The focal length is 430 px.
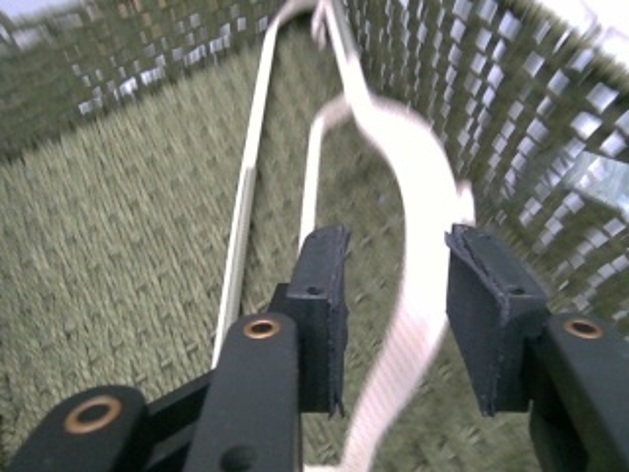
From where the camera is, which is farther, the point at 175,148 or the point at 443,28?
the point at 175,148

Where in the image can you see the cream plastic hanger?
[419,286]

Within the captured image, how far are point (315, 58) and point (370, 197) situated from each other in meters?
0.117

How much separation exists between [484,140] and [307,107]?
0.126m

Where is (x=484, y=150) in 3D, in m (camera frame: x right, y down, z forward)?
(0.077, -0.039, 0.185)

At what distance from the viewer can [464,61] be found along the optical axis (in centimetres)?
16.7

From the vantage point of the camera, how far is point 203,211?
0.249 meters

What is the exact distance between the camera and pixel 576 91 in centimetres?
12.4

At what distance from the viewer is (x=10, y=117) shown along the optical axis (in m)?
0.273

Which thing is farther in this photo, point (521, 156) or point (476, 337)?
point (521, 156)

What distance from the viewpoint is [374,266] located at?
0.217 m

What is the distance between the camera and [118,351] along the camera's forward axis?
0.220m

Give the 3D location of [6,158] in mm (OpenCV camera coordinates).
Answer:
(-194, -49, 288)

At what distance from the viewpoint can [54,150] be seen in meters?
0.286

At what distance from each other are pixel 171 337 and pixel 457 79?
0.594 ft

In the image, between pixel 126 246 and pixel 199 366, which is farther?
pixel 126 246

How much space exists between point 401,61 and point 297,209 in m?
0.096

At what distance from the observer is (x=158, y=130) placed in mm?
281
